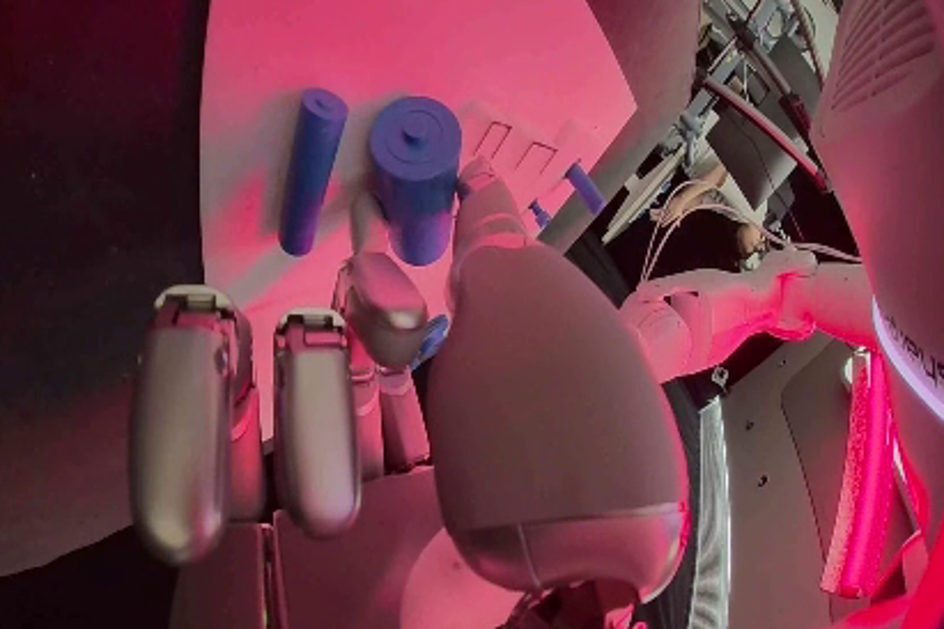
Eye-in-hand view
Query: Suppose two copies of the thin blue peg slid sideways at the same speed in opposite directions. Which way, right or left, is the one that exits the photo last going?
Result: right
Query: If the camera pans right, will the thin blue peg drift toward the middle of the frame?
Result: no
